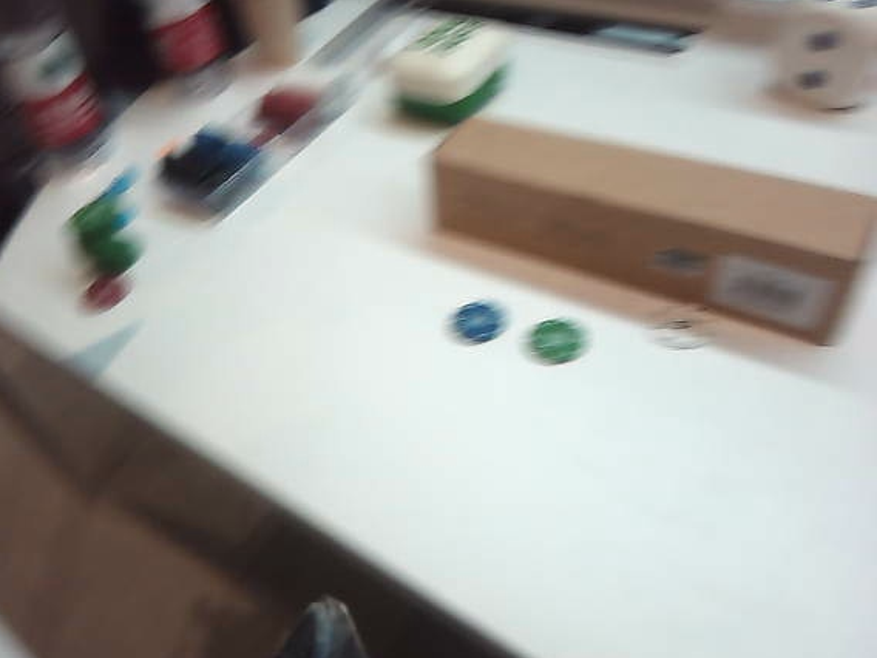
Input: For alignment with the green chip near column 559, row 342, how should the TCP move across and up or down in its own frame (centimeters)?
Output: 11.4 centimeters right, then 16.3 centimeters down
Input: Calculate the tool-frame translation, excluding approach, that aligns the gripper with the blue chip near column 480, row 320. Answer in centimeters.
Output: 6.4 centimeters right, then 16.3 centimeters down
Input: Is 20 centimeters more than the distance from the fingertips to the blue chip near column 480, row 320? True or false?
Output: false
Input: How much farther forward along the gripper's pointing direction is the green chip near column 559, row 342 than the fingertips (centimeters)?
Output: about 33.8 centimeters
